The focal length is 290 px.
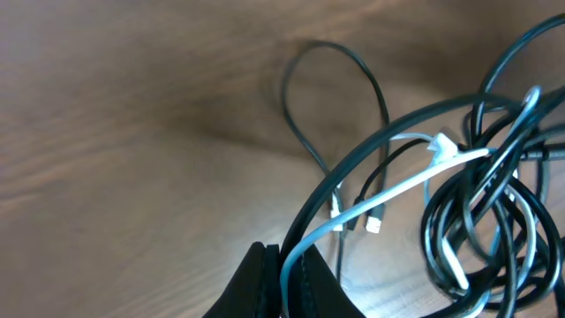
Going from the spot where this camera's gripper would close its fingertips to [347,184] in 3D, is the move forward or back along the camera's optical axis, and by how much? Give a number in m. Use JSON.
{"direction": "forward", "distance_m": 0.199}

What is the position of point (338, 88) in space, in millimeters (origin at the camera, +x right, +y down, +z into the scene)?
(58, -76, 307)

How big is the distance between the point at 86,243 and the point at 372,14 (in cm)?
38.0

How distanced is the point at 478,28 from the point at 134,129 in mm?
397

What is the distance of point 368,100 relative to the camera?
1.011ft

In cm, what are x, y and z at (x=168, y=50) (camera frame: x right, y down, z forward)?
(-12.3, -11.4, 29.9)

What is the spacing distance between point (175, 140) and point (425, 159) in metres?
0.262

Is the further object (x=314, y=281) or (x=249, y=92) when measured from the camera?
(x=249, y=92)

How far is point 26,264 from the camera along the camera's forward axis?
26.4 cm

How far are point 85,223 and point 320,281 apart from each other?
0.943ft

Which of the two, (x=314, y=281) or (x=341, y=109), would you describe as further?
(x=341, y=109)

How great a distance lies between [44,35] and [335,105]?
30.9 centimetres

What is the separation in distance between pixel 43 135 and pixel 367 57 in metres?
0.342

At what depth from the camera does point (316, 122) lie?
11.84 inches

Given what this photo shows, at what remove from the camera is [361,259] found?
287mm

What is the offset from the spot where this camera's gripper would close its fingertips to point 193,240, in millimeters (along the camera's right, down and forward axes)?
(-87, 45, 182)

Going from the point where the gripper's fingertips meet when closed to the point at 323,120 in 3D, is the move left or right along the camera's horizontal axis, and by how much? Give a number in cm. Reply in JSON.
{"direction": "right", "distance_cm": 4.2}

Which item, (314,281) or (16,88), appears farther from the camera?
(16,88)

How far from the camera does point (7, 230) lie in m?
0.267

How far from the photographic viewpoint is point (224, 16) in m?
0.309

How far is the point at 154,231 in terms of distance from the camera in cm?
27.6

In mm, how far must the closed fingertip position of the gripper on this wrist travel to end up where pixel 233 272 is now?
202

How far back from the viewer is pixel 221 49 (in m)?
0.304

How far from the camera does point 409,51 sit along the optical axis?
31.9 centimetres

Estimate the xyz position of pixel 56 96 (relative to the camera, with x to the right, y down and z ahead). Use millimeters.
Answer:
(-229, -63, 285)

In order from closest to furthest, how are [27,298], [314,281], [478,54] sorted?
1. [314,281]
2. [27,298]
3. [478,54]

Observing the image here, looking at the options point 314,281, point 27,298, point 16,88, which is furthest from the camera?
point 16,88
